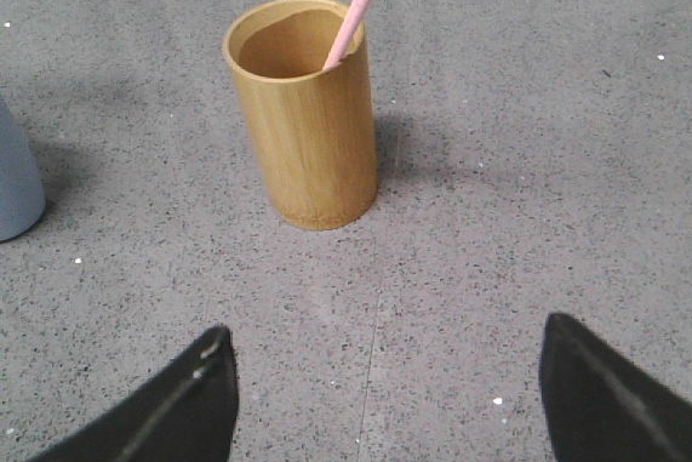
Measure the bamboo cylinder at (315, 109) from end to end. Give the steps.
Actual size ~ 14.6 cm
Opposite edges: (281, 0), (350, 221)
Size in pixels = sqrt((350 - 281)**2 + (221 - 0)**2) = 232 px
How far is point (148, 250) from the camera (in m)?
0.404
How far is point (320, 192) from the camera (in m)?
0.376
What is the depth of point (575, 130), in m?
0.463
